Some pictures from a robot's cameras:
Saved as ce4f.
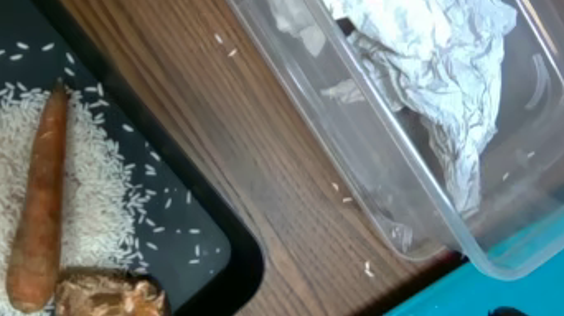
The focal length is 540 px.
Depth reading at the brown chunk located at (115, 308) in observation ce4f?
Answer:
Roughly 29.3 cm.
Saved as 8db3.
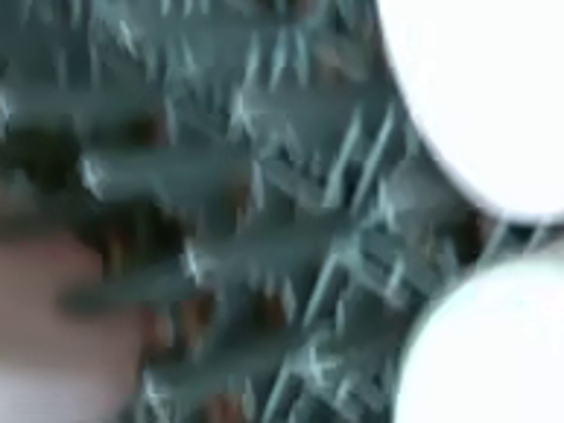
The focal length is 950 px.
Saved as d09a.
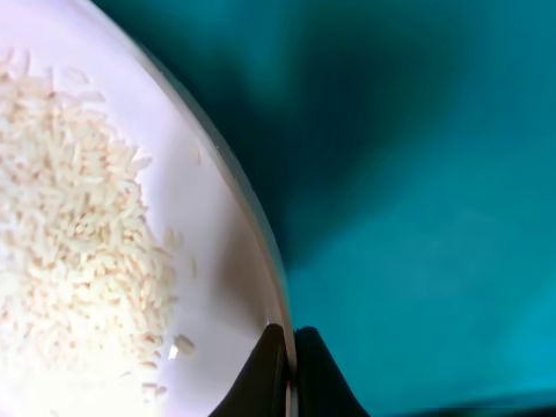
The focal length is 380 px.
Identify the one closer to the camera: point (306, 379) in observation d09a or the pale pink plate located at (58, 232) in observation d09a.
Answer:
Point (306, 379) in observation d09a.
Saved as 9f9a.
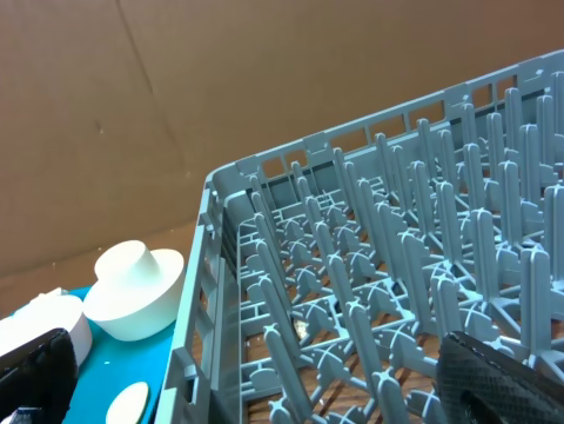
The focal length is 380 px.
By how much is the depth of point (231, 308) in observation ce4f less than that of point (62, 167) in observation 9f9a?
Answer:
27.9 cm.
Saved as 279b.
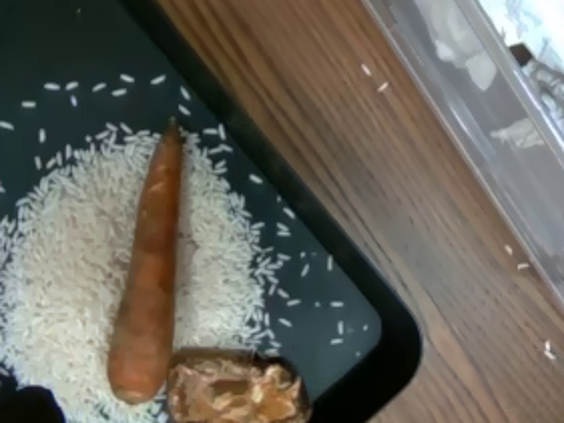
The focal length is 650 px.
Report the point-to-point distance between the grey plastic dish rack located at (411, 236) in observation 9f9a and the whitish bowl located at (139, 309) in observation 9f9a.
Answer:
Roughly 26.9 cm.
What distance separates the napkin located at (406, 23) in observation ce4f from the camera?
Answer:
Roughly 30.7 cm.
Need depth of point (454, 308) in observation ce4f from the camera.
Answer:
Roughly 38.0 cm.
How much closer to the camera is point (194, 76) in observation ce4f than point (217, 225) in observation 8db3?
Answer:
7.1 cm.
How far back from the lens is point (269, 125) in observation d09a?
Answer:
Roughly 9.4 cm.
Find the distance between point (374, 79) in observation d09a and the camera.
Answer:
Roughly 8.4 cm.
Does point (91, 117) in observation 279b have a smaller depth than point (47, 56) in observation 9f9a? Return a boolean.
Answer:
True
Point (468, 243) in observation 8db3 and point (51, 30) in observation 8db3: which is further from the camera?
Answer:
Point (51, 30) in observation 8db3.
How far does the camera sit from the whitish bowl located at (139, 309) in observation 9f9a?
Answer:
Roughly 37.8 cm.
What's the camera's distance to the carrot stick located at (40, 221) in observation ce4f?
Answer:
Roughly 27.3 cm.
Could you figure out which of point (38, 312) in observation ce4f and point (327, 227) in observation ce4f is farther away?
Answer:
Point (327, 227) in observation ce4f.
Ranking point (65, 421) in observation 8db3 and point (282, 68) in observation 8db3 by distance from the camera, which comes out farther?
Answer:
Point (282, 68) in observation 8db3.
